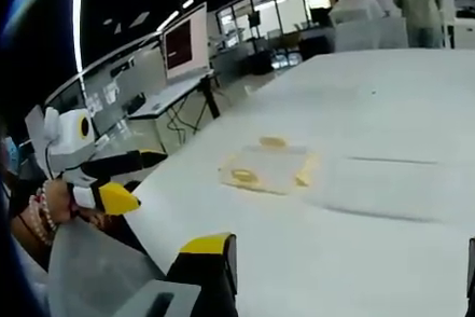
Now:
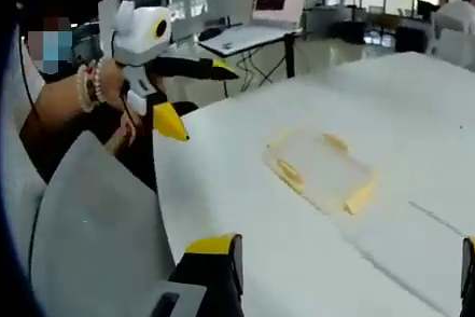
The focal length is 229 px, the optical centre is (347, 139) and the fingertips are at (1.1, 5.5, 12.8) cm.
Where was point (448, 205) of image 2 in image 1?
[386, 147]
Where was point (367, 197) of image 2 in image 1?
[313, 169]
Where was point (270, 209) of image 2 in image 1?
[239, 211]
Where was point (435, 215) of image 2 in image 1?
[377, 157]
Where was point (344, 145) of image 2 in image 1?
[282, 141]
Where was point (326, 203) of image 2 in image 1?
[282, 186]
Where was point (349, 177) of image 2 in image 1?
[294, 162]
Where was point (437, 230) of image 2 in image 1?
[384, 166]
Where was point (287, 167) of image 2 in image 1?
[241, 173]
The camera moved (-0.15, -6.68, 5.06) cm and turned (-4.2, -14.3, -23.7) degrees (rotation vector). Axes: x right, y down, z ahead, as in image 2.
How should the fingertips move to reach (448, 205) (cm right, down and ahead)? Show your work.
In image 1: (386, 147)
Lens distortion: too large to triangulate
Estimated depth ≈ 30.2 cm
Right of the camera ≈ 14.7 cm
Down from the camera ≈ 9.6 cm
Offset = (right, down, depth) - fingertips = (14.7, 9.6, 30.2) - (1.1, 5.5, 12.8) = (13.6, 4.1, 17.4) cm
Would the fingertips close on that exact spot? no
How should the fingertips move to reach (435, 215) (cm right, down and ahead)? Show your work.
In image 1: (377, 157)
Lens distortion: too large to triangulate
Estimated depth ≈ 28.8 cm
Right of the camera ≈ 12.1 cm
Down from the camera ≈ 10.4 cm
Offset = (right, down, depth) - fingertips = (12.1, 10.4, 28.8) - (1.1, 5.5, 12.8) = (11.0, 4.9, 16.0) cm
Would the fingertips close on that exact spot? no
